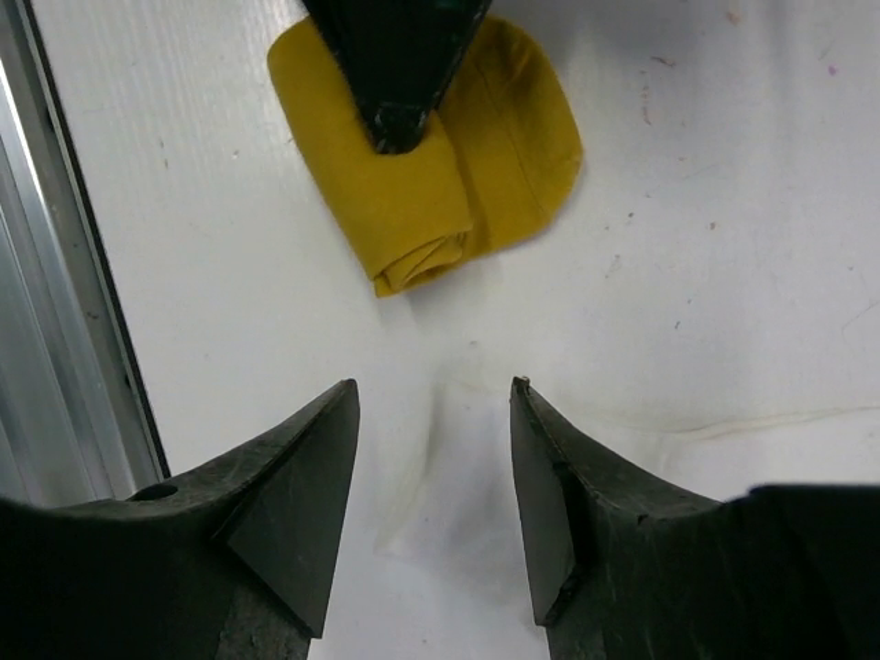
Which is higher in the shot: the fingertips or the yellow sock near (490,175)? the yellow sock near (490,175)
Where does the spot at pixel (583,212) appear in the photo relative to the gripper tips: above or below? above
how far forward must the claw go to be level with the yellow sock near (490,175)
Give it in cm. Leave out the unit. 8.9
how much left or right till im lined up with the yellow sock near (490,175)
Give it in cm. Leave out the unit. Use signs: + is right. 1.9
